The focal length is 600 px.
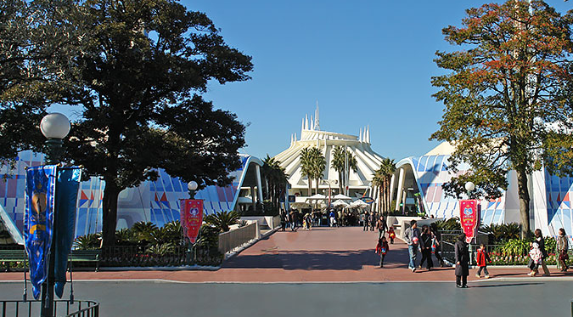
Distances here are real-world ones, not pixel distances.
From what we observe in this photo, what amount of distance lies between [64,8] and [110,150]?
12.7m

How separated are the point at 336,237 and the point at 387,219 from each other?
42.4 ft

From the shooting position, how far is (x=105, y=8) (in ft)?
69.7

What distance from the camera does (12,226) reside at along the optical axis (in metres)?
32.5

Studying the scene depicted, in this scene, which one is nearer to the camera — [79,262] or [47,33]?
[47,33]

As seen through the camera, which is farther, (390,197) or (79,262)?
(390,197)

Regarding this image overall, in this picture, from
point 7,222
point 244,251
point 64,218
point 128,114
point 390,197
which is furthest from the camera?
point 390,197

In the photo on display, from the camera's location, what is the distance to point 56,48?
357 inches

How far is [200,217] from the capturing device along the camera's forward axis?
20748 millimetres

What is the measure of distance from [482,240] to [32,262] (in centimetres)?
1802

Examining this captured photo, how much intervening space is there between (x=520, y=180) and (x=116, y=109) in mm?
15233

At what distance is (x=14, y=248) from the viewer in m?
22.8

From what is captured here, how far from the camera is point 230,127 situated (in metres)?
22.3

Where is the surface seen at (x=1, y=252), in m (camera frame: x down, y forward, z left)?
(3.15, 20.70, 9.44)

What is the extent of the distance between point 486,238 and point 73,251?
14.4 meters

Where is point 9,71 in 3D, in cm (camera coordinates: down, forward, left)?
(-122, 894, 391)

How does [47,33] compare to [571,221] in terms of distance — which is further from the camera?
[571,221]

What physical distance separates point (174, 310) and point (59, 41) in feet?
19.9

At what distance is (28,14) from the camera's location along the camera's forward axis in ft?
28.9

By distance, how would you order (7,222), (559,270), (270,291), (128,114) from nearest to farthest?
(270,291), (559,270), (128,114), (7,222)

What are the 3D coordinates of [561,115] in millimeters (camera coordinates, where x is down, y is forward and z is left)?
(-1605, 21425, -10119)

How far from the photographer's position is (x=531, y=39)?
2071 cm

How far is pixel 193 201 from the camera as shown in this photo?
2068 centimetres
